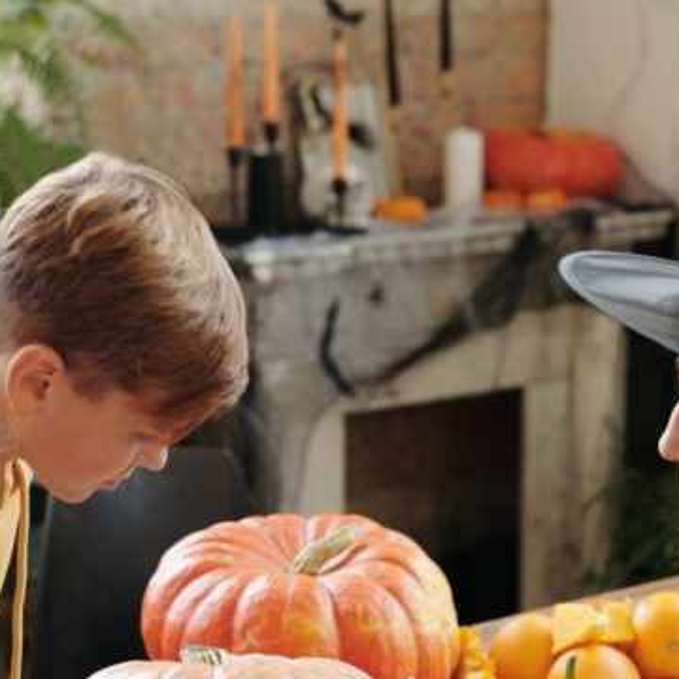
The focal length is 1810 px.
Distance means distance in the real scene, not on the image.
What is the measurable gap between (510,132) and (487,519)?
86 centimetres

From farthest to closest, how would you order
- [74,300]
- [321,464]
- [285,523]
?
[321,464]
[285,523]
[74,300]

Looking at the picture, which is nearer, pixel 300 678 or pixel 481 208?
pixel 300 678

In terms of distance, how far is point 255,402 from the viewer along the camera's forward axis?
3.33 meters

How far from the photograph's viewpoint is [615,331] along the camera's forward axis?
146 inches

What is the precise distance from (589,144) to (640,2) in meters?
0.30

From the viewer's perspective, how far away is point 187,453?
2499mm

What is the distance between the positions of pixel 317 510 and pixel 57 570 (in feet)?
4.08

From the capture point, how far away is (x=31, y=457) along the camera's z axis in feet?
5.17

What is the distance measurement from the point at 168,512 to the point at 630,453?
1578 millimetres

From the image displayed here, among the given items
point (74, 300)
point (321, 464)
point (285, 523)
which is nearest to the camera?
point (74, 300)

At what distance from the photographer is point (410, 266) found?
3.43m

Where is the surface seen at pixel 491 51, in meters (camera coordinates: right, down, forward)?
(0.32, -0.61, 3.84)

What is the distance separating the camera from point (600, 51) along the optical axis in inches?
150

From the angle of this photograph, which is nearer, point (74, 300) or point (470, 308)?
point (74, 300)

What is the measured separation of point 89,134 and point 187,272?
6.13ft

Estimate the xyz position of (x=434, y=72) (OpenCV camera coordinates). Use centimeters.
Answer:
(20, -55, 374)

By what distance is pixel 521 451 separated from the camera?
3848 millimetres

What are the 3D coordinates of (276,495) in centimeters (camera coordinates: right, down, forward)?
(-12, 29, 341)

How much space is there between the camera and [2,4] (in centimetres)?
308

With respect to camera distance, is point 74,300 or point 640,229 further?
point 640,229

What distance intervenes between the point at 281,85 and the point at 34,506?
0.96 m

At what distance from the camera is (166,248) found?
1.49m
